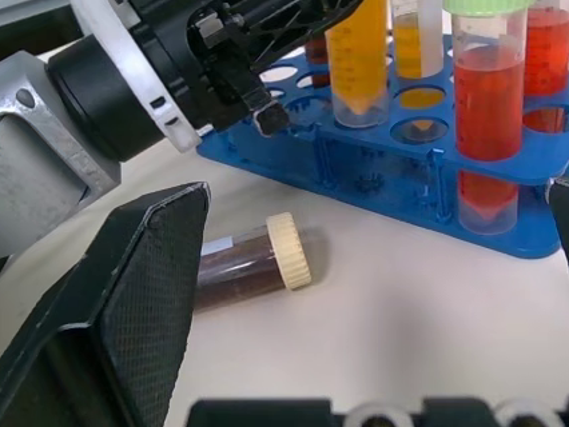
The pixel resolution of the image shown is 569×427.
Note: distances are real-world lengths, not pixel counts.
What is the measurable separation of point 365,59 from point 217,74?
0.242 feet

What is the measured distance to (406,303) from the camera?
0.20 metres

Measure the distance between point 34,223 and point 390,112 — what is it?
16.0 centimetres

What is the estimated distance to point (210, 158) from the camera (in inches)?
13.07

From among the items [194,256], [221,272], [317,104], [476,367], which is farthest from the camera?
[317,104]

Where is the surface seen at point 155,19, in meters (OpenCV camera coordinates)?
(-0.043, -0.065, 0.179)

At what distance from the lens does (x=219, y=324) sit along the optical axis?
21.4 centimetres

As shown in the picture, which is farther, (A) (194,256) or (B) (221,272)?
(B) (221,272)

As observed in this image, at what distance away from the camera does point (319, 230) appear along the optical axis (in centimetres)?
25.2

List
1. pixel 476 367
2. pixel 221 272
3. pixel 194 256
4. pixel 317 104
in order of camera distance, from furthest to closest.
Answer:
1. pixel 317 104
2. pixel 221 272
3. pixel 476 367
4. pixel 194 256

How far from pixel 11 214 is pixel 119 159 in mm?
43

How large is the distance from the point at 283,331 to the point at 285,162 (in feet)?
0.38

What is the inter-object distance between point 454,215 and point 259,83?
10.7cm

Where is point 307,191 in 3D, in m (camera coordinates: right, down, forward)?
(0.013, -0.012, 0.282)

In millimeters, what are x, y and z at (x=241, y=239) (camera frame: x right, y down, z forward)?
(-18, 11, 227)

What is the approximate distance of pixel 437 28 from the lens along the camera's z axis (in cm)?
27.2

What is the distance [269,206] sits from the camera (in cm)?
27.8

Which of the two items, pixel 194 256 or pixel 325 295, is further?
pixel 325 295

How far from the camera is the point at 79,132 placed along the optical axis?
0.19 m

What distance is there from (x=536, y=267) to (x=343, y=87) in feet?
0.37

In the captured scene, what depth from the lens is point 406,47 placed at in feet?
0.90

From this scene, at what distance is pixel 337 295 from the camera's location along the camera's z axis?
0.21 meters

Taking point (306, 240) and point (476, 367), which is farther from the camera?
point (306, 240)
